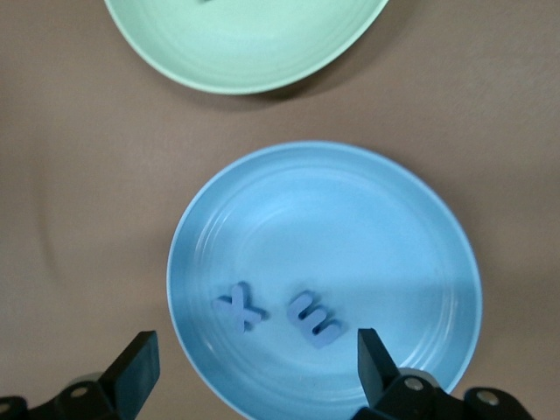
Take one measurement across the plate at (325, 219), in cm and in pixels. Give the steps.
Physical size ~ 19.9 cm
Edge pixels: (172, 320), (467, 240)
Size in the image = sqrt((467 - 172)**2 + (320 - 240)**2) = 306 px
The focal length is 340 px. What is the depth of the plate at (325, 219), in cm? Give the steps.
Depth = focal length * physical size / size in the image = 340 * 19.9 / 306 = 22.1 cm
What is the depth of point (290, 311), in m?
0.234
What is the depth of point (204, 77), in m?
0.212
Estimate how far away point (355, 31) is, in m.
0.190
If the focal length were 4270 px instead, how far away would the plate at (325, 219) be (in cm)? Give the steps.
Depth = focal length * physical size / size in the image = 4270 * 19.9 / 306 = 277.7 cm
